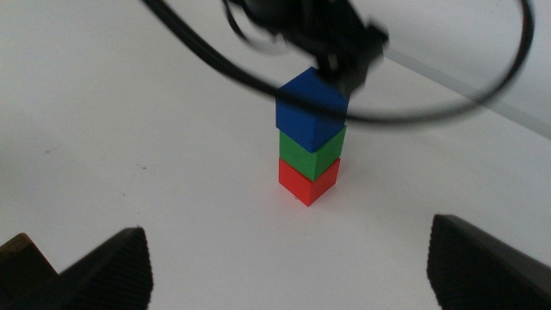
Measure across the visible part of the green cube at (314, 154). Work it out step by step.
Actual size ≈ 6.5 cm
Endpoints: (280, 157), (341, 152)
Size in pixels = √((341 − 280)² + (157 − 152)²) = 61 px
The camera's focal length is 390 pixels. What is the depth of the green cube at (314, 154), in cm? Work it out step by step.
Depth = focal length × actual size ÷ size in pixels = 390 × 6.5 ÷ 61 = 41.6 cm
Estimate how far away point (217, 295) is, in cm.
38.3
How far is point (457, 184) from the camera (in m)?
0.470
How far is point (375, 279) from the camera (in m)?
0.396
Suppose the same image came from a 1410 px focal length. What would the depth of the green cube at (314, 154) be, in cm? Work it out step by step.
Depth = focal length × actual size ÷ size in pixels = 1410 × 6.5 ÷ 61 = 150.2 cm
